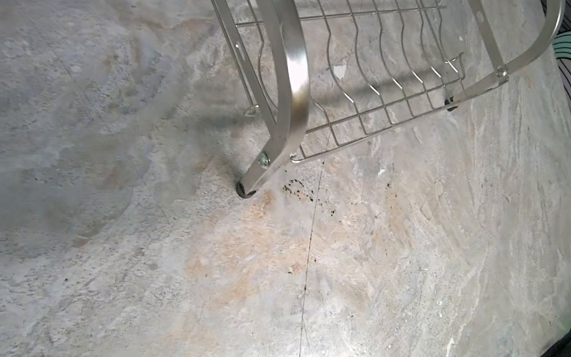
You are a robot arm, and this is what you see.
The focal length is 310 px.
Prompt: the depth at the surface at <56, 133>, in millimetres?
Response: 232 millimetres

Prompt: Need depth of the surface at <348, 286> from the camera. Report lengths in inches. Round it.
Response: 11 inches

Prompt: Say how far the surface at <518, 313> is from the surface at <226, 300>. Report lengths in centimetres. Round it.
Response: 40 centimetres

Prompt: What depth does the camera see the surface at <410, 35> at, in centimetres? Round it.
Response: 40 centimetres

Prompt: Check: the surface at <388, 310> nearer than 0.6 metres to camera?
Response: yep

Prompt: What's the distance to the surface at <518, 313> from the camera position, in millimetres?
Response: 370 millimetres

